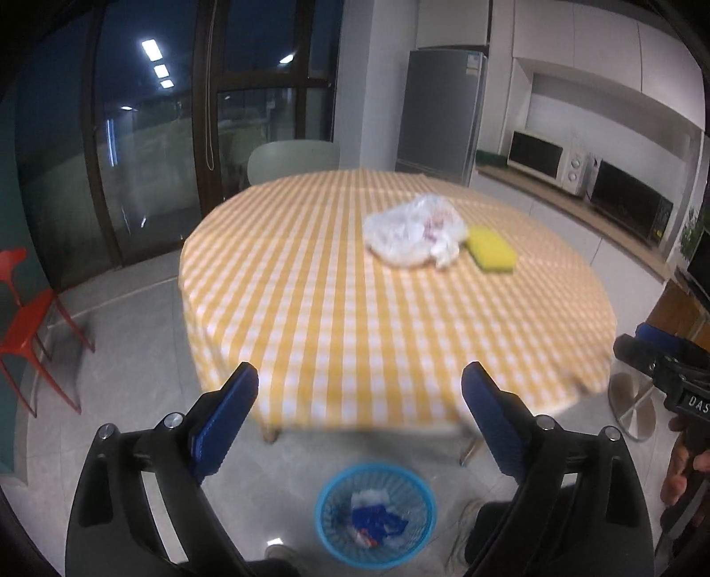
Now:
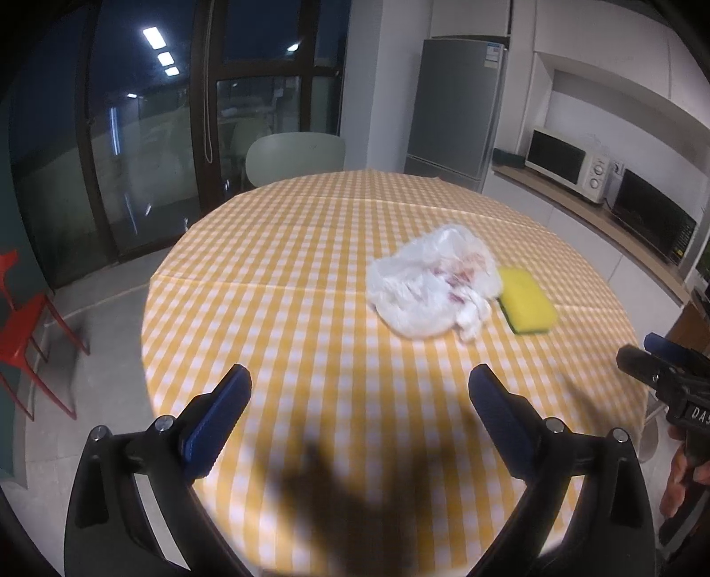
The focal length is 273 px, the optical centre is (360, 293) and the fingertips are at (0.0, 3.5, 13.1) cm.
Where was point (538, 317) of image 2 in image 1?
[500, 257]
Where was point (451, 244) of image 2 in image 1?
[427, 207]
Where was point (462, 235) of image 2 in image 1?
[435, 201]
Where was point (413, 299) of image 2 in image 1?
[398, 239]
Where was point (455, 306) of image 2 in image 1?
[429, 243]
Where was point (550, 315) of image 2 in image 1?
[512, 257]
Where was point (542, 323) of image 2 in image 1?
[504, 262]
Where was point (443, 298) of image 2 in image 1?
[419, 235]
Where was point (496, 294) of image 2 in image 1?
[463, 237]
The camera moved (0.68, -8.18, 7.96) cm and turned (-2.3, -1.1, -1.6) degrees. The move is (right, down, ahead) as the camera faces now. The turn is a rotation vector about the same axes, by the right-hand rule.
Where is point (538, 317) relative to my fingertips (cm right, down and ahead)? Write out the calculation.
Match in image 1: (500, 257)
Lens distortion: too large to triangulate
Estimated depth ~ 24.8 cm
Right of the camera ~ 19.2 cm
Down from the camera ~ 2.6 cm
Offset = (right, down, depth) - fingertips = (19.2, 2.6, 24.8) - (0.0, 3.5, 13.1) = (19.2, -0.9, 11.7) cm
If I closed now, would that point be between the fingertips? no
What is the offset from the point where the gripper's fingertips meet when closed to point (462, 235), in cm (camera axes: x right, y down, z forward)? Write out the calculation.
Match in image 1: (435, 201)
Lens distortion: too large to triangulate
Estimated depth ~ 27.9 cm
Right of the camera ~ 11.2 cm
Down from the camera ~ -6.4 cm
Offset = (right, down, depth) - fingertips = (11.2, -6.4, 27.9) - (0.0, 3.5, 13.1) = (11.2, -9.9, 14.8) cm
If I closed now, would that point be between the fingertips? no
